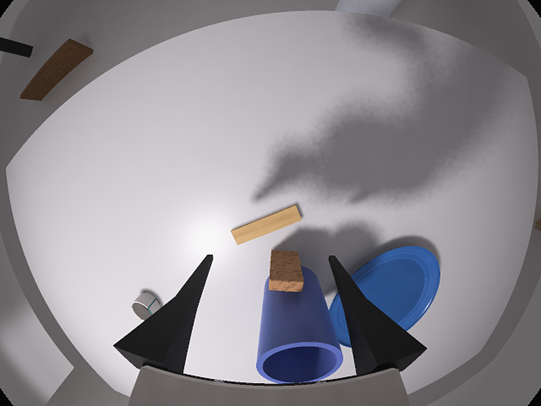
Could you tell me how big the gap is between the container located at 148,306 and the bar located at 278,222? Approx. 0.157 meters.
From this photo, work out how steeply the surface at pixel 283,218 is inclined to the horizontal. Approx. 0°.
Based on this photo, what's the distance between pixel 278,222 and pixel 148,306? Approx. 0.206 meters.
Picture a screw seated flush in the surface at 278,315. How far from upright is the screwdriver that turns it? Approx. 90°.
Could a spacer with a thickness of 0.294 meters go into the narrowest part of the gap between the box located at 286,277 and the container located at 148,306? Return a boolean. False
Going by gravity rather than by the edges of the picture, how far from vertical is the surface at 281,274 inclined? Approx. 0°.
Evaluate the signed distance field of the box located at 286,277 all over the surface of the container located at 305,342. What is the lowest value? Approx. 0.006 meters.
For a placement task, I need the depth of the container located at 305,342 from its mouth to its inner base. Approx. 0.102 meters.
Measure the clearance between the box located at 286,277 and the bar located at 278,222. Approx. 0.019 meters.
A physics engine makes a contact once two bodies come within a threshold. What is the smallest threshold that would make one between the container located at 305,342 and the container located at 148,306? Approx. 0.155 meters.
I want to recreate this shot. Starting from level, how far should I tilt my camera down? Approx. 78°.
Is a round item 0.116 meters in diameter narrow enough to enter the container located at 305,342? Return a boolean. False
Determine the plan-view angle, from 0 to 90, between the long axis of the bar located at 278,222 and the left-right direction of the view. Approx. 23°.
